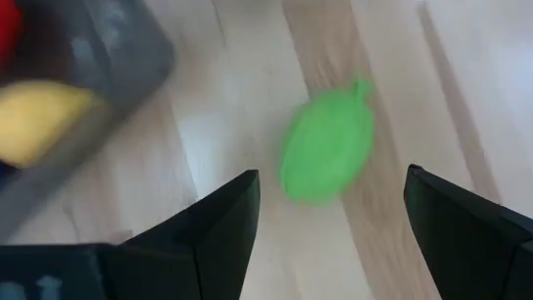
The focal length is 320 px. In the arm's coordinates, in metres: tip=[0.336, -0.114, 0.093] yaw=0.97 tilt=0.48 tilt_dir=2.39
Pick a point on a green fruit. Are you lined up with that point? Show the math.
Green fruit: pixel (326, 141)
Going straight down, the gripper lands at: (312, 177)
Error right in the image ≈ 0.007 m
Error up in the image ≈ 0.018 m
Image right, in the arm's axes = (cos(yaw), sin(yaw)) = (cos(0.97), sin(0.97)) = (0.565, 0.825)
Image up, in the arm's axes = (-sin(yaw), cos(yaw)) = (-0.825, 0.565)
Move = error right · image right + error up · image up = 0.007 · (0.565, 0.825) + 0.018 · (-0.825, 0.565) = (-0.011, 0.016) m
Goal = tip + move = (0.336, -0.114) + (-0.011, 0.016) = (0.325, -0.098) m
Distance to move = √((-0.011)² + 0.016²) = 0.019 m
Lined up (within 0.02 m)? 0.019 < 0.02, so yes
